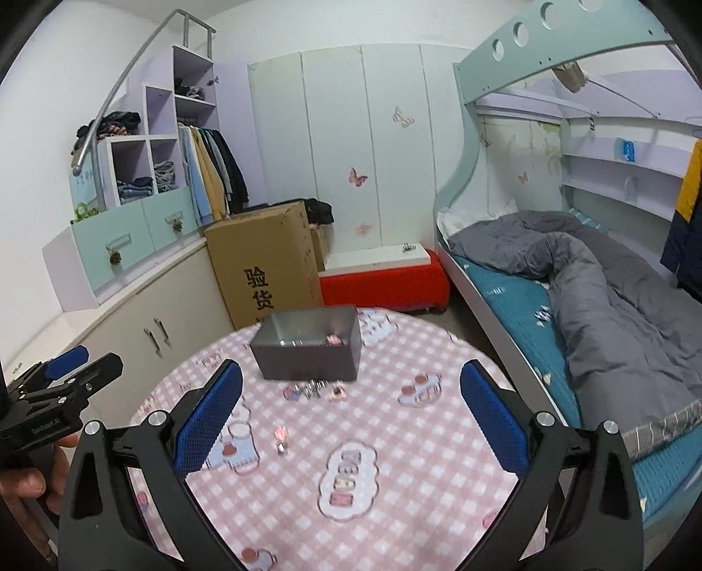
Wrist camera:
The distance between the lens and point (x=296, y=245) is 45.7 in.
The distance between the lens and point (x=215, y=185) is 49.5 in.
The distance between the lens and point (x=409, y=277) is 61.6 in.
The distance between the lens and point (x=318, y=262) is 62.2 in.
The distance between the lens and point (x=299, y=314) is 16.7 in.
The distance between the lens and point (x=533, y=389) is 24.8 in.
